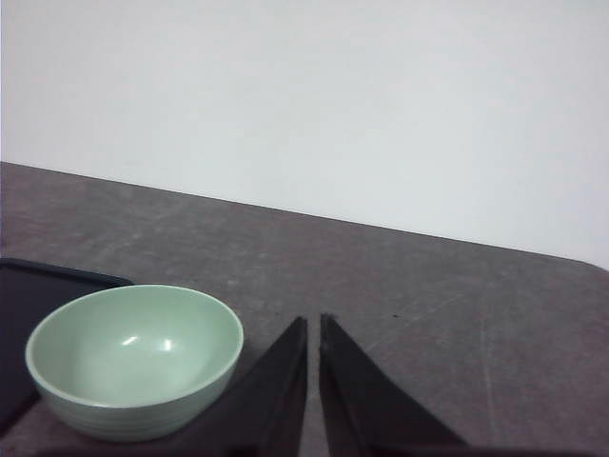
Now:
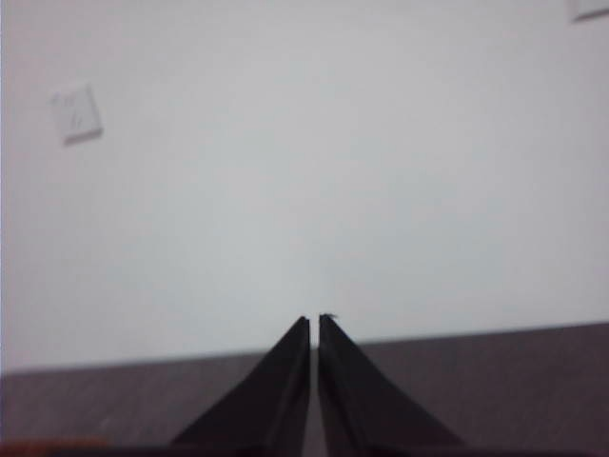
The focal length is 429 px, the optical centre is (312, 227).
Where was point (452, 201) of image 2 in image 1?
[409, 85]
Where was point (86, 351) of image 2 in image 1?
out of view
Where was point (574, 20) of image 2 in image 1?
out of view
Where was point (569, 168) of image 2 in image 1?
[526, 87]
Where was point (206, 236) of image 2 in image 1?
[133, 37]
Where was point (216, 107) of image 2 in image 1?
out of view
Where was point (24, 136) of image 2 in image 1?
out of view
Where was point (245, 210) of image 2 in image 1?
[187, 21]
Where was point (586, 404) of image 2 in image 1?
[467, 294]
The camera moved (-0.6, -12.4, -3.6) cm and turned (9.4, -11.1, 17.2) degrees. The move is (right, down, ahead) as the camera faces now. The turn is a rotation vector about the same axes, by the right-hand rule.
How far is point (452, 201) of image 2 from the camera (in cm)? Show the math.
In image 1: (409, 85)
Lens distortion: small
With the camera's turn undone = (409, 85) rotated by (-9.4, 11.1, -17.2) degrees = (456, 119)
Parallax in y = 119 − 201 = -82 px
Pixels from centre = 119 − 227 = -108 px
Depth = (focal length × move down − pixels from centre × move ahead) ÷ parallax = (429 × (-12.4) − (-108) × (-3.6)) ÷ (-82) = (-5319.6 − 388.8) ÷ (-82) = -5708.4 ÷ (-82) = 69.6 cm
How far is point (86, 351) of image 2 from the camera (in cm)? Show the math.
In image 1: out of view, so can't triangulate
Depth by eye ≈ 91.1 cm
